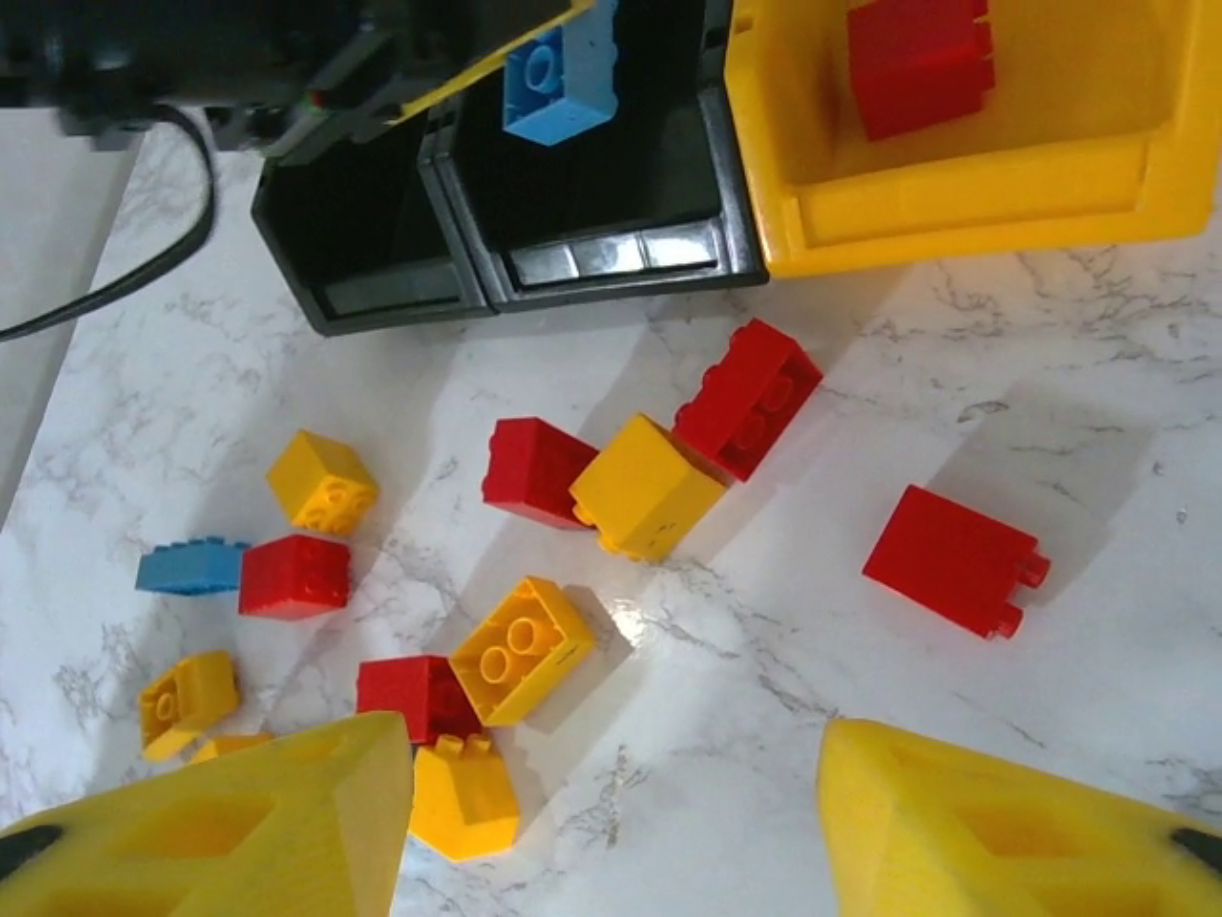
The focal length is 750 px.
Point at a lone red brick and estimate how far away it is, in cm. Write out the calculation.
Location: (953, 558)
Opposite edges: (933, 610), (985, 514)
Apparent size = sqrt((985 - 933)^2 + (610 - 514)^2) = 109 px
Actual size: about 3.1 cm
Distance from the camera = focal length * actual size / apparent size = 750 * 3.1 / 109 = 21.3 cm
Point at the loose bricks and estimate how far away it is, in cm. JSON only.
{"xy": [648, 488], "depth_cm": 25.5}
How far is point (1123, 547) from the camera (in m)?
0.207
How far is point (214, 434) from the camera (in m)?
0.463
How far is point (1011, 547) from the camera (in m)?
0.208
